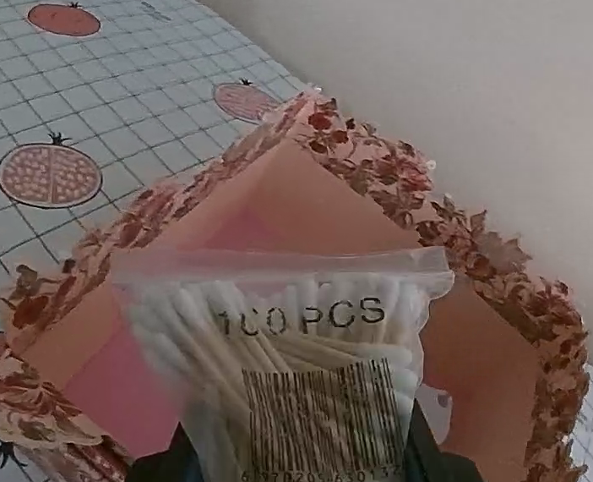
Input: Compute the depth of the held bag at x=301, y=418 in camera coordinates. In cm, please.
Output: 9.4 centimeters
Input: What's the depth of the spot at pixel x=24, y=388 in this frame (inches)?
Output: 5.4 inches
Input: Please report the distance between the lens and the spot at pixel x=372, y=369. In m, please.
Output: 0.100 meters
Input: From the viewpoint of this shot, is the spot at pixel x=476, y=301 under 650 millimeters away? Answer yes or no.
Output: Yes
